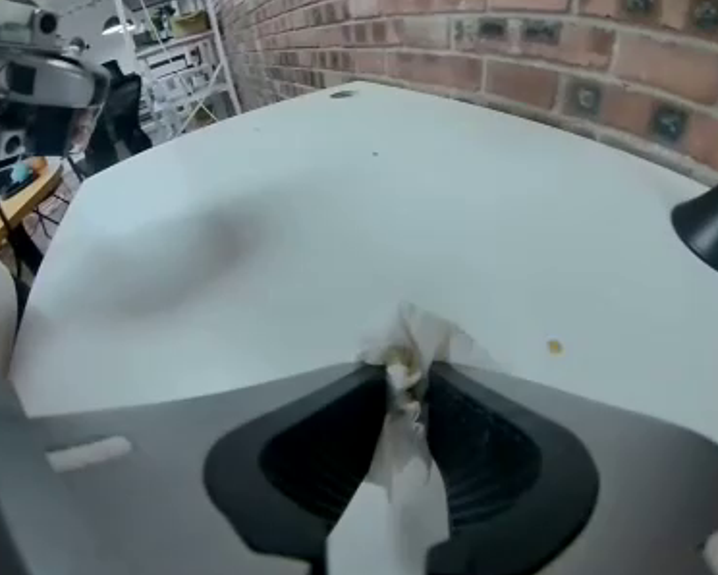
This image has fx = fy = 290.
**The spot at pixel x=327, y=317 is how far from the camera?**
It's about 6.6 inches away.

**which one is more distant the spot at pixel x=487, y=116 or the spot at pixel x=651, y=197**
Looks like the spot at pixel x=487, y=116.

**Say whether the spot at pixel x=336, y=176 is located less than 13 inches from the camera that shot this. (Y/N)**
Y.

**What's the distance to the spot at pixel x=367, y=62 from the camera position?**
That's 20.4 inches.

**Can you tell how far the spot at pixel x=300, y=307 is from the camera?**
The spot at pixel x=300, y=307 sits about 6.9 inches away.

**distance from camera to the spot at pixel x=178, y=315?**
7.3 inches from the camera.

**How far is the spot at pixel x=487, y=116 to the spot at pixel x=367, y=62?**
About 14.3 inches.

